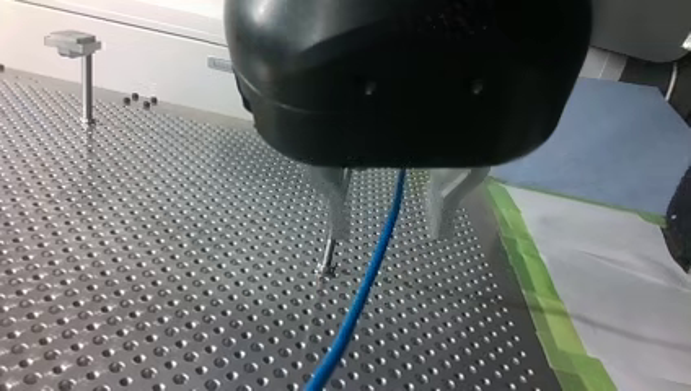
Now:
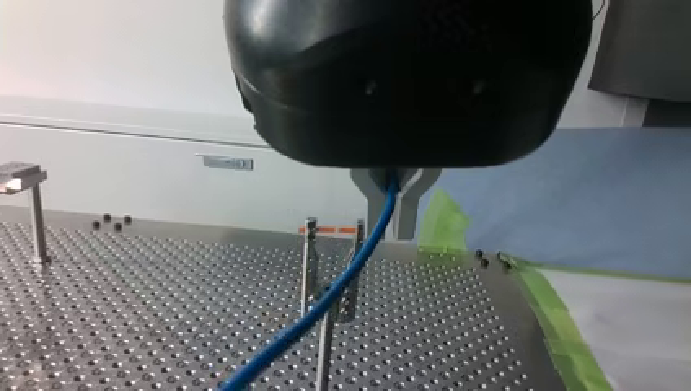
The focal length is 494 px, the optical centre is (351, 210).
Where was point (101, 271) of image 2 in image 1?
[140, 136]
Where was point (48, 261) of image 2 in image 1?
[93, 122]
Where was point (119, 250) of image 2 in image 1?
[152, 122]
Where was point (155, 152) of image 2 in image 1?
[165, 48]
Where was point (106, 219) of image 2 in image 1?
[135, 97]
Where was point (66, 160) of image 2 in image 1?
hidden
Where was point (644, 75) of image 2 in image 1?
[626, 32]
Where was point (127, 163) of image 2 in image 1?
[137, 56]
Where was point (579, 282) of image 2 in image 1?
[534, 196]
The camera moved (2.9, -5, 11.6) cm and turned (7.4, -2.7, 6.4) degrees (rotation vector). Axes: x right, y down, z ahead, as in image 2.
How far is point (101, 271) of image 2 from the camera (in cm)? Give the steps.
In image 1: (140, 136)
Lens distortion: small
With the camera's turn undone = (140, 136) rotated by (-7.4, 2.7, -6.4) degrees = (165, 223)
Disparity in x = 165 − 101 = 64 px
Pixels from centre = 165 − 351 = -186 px
Depth = (focal length × move right − pixels from centre × move ahead) ÷ disparity = (494 × 2.9 − (-186) × 11.6) ÷ 64 = (1432.6 − (-2157.6)) ÷ 64 = 3590.2 ÷ 64 = 56.1 cm
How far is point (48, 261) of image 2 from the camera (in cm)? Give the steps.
In image 1: (93, 122)
Lens distortion: small
With the camera's turn undone = (93, 122) rotated by (-7.4, 2.7, -6.4) degrees = (120, 215)
Disparity in x = 120 − 48 = 72 px
Pixels from centre = 120 − 351 = -231 px
Depth = (focal length × move right − pixels from centre × move ahead) ÷ disparity = (494 × 2.9 − (-231) × 11.6) ÷ 72 = (1432.6 − (-2679.6)) ÷ 72 = 4112.2 ÷ 72 = 57.1 cm
